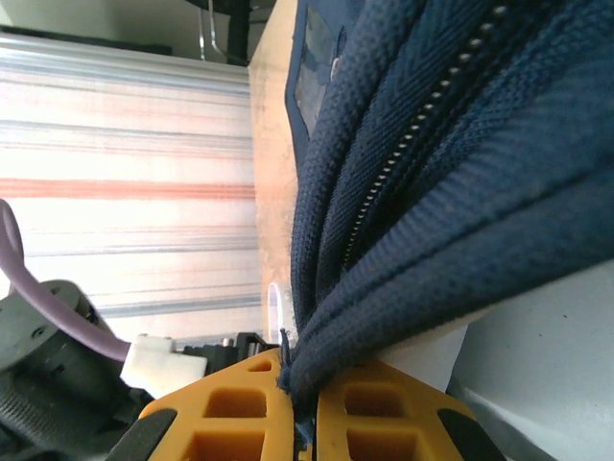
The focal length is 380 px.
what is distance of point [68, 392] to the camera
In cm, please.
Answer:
17.0 cm.
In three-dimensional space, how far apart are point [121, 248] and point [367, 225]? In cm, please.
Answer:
71.0 cm.
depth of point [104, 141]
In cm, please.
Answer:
69.8 cm.
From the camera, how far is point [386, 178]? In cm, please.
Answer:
6.5 cm.
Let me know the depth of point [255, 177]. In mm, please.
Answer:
740 mm.
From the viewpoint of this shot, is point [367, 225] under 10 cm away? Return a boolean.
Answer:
True
